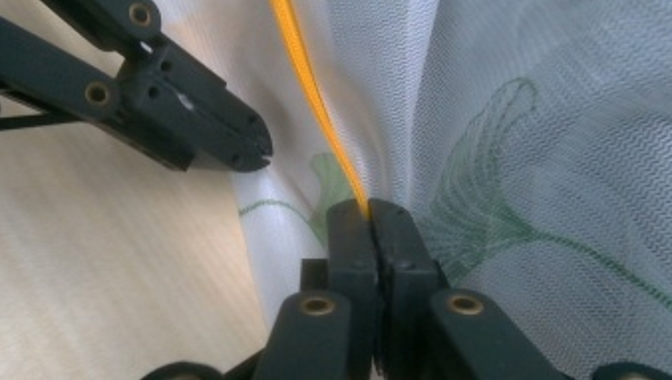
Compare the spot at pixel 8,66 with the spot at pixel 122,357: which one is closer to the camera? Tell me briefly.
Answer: Should be the spot at pixel 8,66.
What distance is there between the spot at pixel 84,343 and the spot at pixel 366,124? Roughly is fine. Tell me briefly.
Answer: Approximately 10 cm.
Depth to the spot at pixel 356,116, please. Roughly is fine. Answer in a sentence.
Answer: Its depth is about 10 cm.
